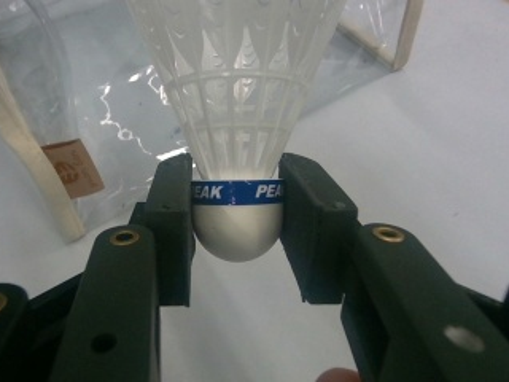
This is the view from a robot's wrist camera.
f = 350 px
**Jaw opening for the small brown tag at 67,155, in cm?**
The physical width of the small brown tag at 67,155 comes out to 1.7 centimeters.

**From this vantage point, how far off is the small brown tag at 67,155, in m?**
The small brown tag at 67,155 sits 0.153 meters from the camera.

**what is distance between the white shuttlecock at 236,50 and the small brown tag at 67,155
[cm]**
From the white shuttlecock at 236,50 to the small brown tag at 67,155 it is 10.0 centimeters.

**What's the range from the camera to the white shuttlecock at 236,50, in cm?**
The camera is separated from the white shuttlecock at 236,50 by 8.4 centimeters.

